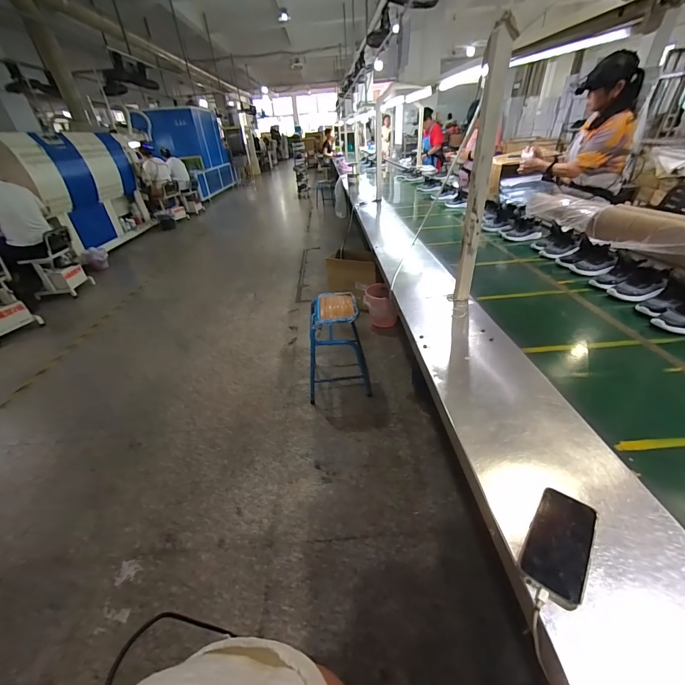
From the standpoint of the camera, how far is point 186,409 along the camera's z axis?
1.718 meters

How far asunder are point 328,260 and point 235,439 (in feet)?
4.116

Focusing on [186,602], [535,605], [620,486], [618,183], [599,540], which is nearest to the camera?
[535,605]

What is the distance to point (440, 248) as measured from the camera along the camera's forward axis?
5.310 feet

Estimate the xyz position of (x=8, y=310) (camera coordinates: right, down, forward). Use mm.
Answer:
(-1762, -166, 1645)

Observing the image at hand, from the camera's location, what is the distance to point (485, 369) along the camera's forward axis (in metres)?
0.796

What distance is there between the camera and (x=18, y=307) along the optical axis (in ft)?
5.693

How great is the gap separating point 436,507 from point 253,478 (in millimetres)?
758

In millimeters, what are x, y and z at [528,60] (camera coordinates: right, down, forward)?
(670, -1018, 1199)

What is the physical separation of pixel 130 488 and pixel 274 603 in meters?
0.846

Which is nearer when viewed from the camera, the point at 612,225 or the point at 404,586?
the point at 404,586

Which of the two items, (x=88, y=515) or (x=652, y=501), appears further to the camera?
(x=88, y=515)

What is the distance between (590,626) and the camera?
392 millimetres

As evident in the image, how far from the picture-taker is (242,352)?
2016 millimetres

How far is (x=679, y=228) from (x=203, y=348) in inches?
97.43

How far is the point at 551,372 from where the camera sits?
3.160 feet

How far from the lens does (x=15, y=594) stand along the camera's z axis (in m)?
1.169

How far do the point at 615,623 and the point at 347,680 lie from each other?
2.633ft

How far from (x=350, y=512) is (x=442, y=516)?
0.342 metres

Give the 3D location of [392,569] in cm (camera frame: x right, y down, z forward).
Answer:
(16.5, 75.9, 103.5)

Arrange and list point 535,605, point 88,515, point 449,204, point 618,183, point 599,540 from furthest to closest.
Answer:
point 449,204 → point 618,183 → point 88,515 → point 599,540 → point 535,605

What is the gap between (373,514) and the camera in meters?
1.188
